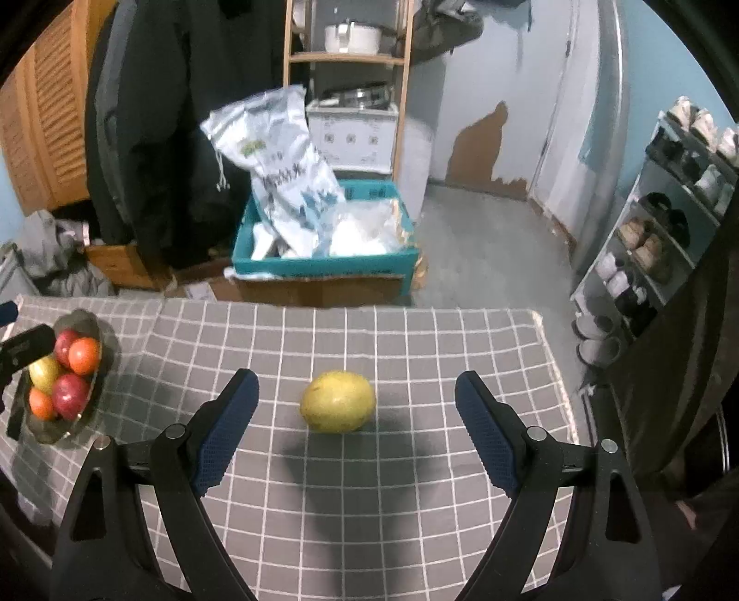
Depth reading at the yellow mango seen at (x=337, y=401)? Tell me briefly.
About 26.5 centimeters from the camera.
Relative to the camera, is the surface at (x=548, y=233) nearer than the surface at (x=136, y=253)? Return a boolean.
false
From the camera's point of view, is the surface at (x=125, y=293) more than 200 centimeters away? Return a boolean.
false
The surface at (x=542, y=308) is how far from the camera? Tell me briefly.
Roughly 93.4 centimeters.
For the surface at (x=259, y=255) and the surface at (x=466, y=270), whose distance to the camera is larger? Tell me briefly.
It's the surface at (x=466, y=270).
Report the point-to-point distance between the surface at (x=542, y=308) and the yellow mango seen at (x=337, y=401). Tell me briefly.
99.4 centimeters
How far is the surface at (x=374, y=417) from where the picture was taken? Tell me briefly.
It's roughly 31.2 centimeters from the lens.
